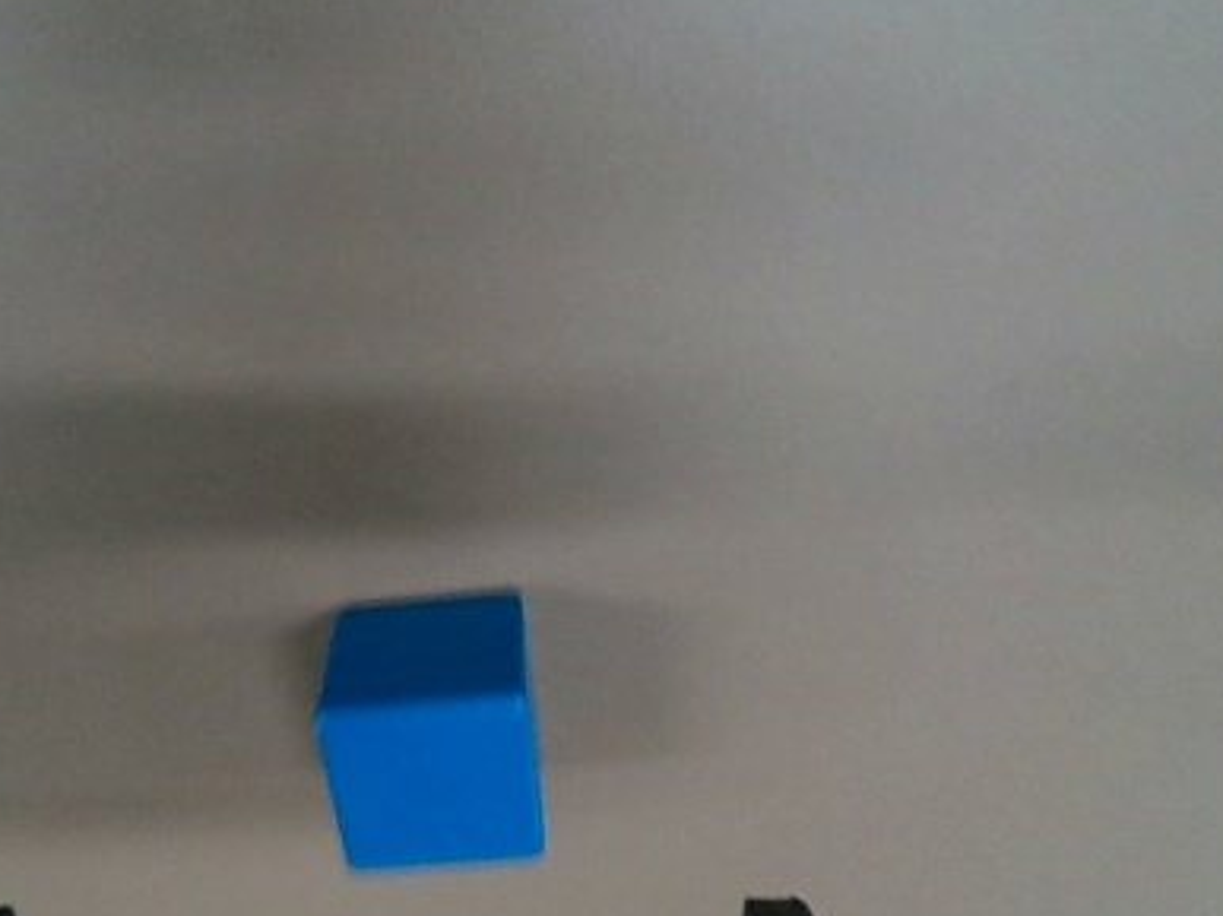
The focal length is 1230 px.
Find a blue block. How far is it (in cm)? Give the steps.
Location: (426, 714)
Edges: (416, 599), (438, 865)
Apparent span = sqrt((438 - 416)**2 + (865 - 599)**2) = 267 px
Physical span ~ 6.7 cm
Distance from the camera = focal length * physical span / apparent span = 1230 * 6.7 / 267 = 30.9 cm
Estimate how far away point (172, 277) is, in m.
0.291
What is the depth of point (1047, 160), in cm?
27.5
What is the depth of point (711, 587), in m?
0.323
